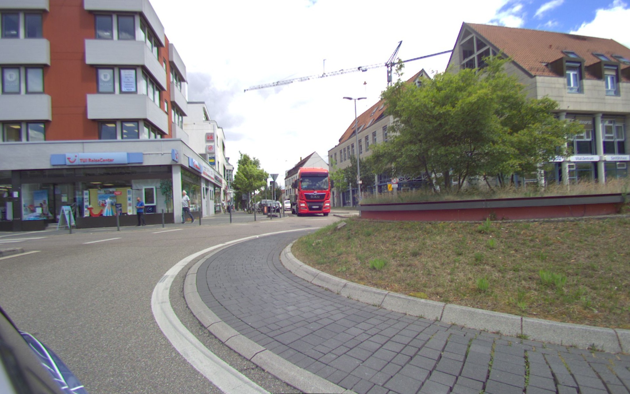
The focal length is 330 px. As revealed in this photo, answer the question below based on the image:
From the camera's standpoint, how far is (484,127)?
6.59 metres

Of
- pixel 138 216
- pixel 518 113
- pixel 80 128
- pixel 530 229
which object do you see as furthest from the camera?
pixel 80 128

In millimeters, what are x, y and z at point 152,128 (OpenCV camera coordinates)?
(-11920, -4930, 24817)

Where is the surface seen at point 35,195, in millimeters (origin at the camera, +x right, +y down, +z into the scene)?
(-16362, 6, 19511)

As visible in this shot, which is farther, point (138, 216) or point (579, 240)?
point (138, 216)

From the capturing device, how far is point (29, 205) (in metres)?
19.5

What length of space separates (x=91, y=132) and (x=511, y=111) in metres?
24.4

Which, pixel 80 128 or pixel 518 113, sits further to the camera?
pixel 80 128

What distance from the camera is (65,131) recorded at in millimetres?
21985

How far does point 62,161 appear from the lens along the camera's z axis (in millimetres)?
18864

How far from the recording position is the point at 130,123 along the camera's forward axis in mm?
22759

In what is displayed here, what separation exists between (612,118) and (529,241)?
29415 millimetres

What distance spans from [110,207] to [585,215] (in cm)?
2186

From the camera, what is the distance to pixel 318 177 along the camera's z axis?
27.0 metres

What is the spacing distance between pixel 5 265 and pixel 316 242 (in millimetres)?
7291

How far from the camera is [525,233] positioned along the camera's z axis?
17.7 feet

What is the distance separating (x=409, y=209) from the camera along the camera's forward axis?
7.22 meters

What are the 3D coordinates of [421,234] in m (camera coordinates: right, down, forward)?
(2.10, 0.71, 6.15)

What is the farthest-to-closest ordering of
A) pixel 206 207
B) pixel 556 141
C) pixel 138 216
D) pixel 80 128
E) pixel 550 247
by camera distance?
pixel 206 207 → pixel 80 128 → pixel 138 216 → pixel 556 141 → pixel 550 247

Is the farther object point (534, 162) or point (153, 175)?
point (153, 175)

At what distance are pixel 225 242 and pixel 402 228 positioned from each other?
21.8 feet

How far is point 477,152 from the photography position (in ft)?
25.0

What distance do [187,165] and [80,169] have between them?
19.7 feet
